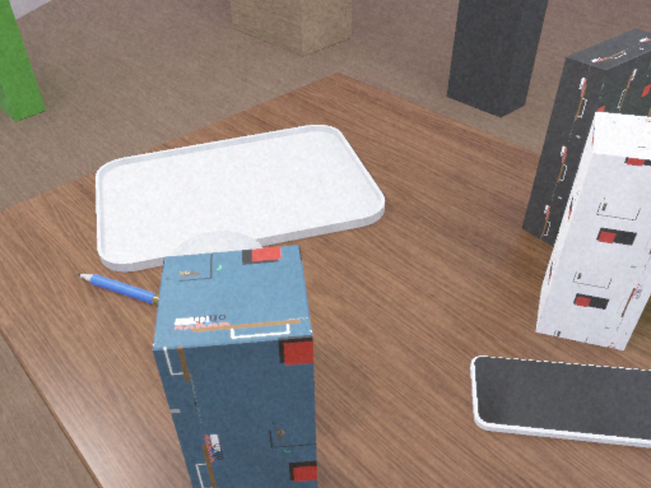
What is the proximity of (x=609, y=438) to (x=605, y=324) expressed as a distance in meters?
0.103

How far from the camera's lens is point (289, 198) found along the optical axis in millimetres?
719

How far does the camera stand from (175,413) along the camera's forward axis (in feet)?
0.979

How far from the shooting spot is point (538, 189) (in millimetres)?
634

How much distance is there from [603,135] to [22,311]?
52.4cm

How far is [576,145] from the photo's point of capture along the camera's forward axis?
582 millimetres

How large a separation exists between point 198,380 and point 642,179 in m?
0.334

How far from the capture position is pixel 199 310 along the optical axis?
11.37 inches

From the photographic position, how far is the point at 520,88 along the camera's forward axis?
7.321 ft

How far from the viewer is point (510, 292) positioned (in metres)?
0.592

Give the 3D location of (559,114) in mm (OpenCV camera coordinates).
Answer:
(207, -114, 584)

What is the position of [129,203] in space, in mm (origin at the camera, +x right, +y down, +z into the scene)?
(-234, -49, 717)

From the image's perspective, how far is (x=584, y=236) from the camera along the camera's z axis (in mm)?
483

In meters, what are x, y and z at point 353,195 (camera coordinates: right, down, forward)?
(0.031, -0.055, 0.720)

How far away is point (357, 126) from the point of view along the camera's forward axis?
85.8cm
